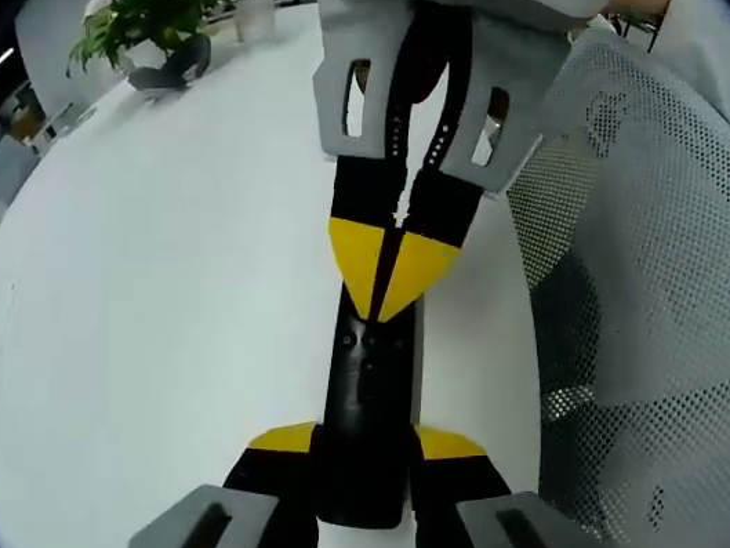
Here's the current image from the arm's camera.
distance from camera to the slim black remote control @ (369, 395) (inches): 4.9
the slim black remote control @ (369, 395) / the spot at pixel (300, 399) distance (inches): 1.4
depth of the spot at pixel (366, 333) (inches): 5.5
